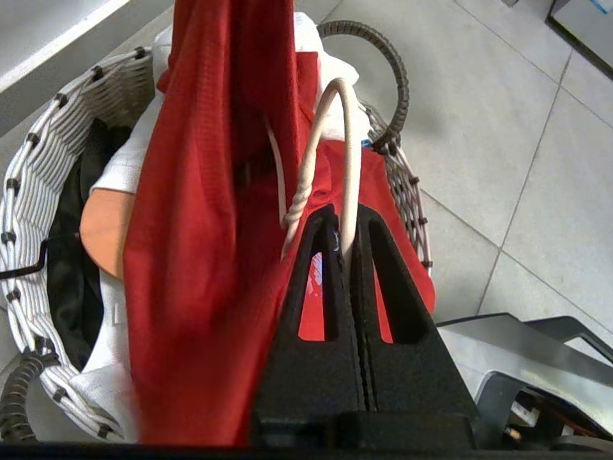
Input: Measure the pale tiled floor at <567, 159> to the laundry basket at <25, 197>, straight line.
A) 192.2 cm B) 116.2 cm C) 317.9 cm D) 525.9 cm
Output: B
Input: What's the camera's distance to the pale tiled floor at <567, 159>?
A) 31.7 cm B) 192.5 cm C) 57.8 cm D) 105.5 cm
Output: D
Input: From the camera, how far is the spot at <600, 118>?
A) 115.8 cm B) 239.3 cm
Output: A
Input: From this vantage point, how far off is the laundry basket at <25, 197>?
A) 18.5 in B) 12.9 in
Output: B
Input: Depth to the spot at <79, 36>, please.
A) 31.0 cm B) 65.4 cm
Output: B
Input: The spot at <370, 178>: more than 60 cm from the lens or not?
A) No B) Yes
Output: A
